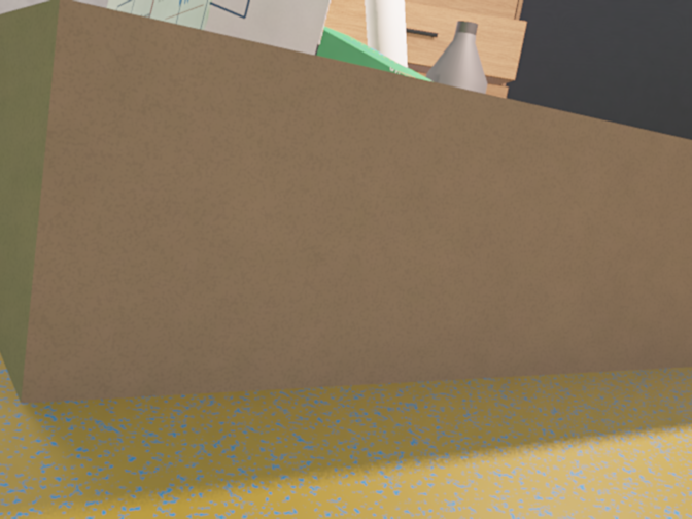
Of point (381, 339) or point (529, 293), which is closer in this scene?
point (381, 339)

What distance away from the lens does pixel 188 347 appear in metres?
0.351

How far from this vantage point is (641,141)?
0.492m

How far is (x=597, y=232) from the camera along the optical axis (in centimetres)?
49.1

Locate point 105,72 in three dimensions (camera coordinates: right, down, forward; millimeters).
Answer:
(-99, -77, 300)

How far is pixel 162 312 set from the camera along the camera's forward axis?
0.339m

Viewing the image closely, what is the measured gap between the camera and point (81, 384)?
326 millimetres

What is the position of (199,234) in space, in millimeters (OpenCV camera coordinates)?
(-68, -12, 340)

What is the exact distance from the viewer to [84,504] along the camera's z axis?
0.247 m

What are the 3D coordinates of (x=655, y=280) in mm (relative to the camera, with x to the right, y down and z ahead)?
(223, 15, 538)

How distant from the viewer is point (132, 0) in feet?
1.556

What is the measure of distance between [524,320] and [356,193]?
16.0 cm

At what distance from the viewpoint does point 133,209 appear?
1.050ft

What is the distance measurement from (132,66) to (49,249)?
0.277 ft

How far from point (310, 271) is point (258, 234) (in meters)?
0.037

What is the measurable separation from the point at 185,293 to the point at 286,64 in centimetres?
11.7

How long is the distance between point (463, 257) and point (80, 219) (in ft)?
0.722

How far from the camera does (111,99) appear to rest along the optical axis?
0.997ft

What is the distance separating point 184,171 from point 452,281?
17.8 cm
